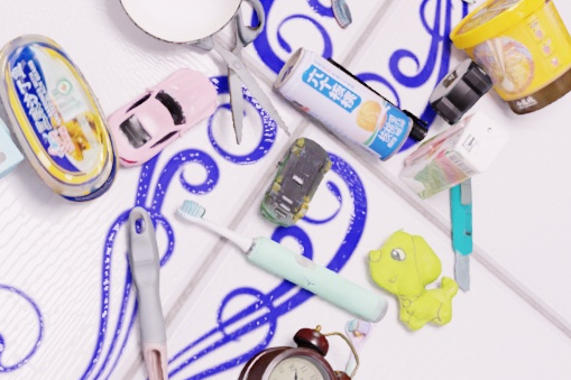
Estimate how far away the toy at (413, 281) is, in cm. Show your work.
Opposite edges: (385, 240), (446, 324)
True span ~ 10.2 cm
Span in the image = sqrt((446 - 385)**2 + (324 - 240)**2) = 104 px
Focal length ~ 1030 px
Depth = focal length * true span / span in the image = 1030 * 10.2 / 104 = 101.0 cm
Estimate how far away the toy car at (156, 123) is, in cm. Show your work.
Opposite edges: (114, 146), (211, 81)
True span ~ 10.6 cm
Span in the image = sqrt((211 - 114)**2 + (146 - 81)**2) = 117 px
Depth = focal length * true span / span in the image = 1030 * 10.6 / 117 = 93.3 cm
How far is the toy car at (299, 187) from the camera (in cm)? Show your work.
Opposite edges: (317, 142), (272, 223)
True span ~ 8.8 cm
Span in the image = sqrt((317 - 272)**2 + (223 - 142)**2) = 93 px
Depth = focal length * true span / span in the image = 1030 * 8.8 / 93 = 97.5 cm
